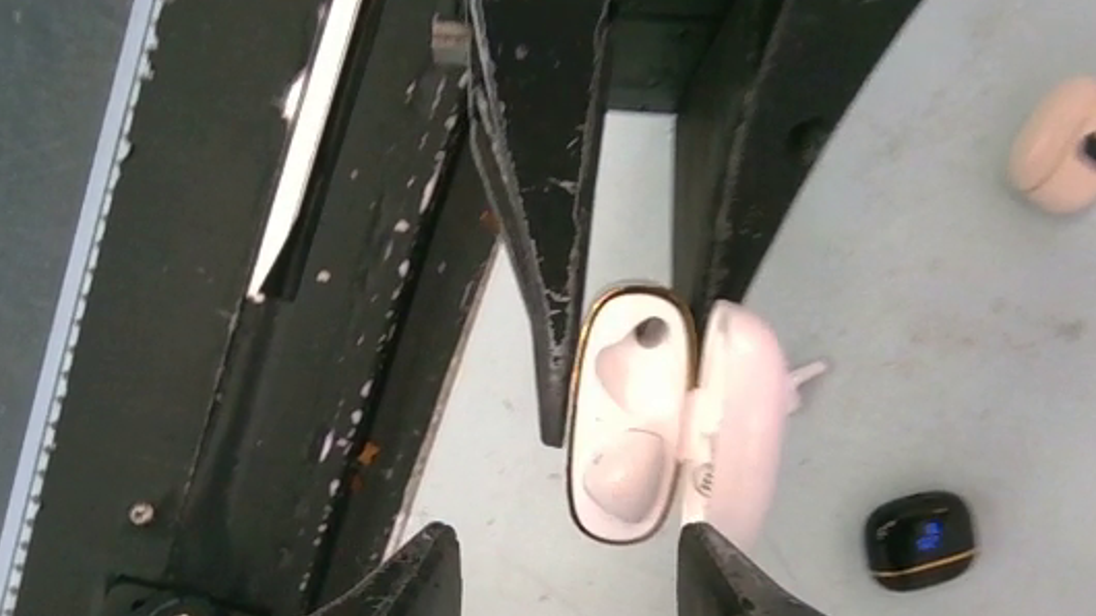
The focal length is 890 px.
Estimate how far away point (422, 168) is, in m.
0.368
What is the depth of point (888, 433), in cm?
42.1
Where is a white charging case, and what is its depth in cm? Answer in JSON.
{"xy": [675, 420], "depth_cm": 17.9}
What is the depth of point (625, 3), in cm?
15.9
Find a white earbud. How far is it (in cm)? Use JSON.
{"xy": [625, 474], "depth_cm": 17.9}
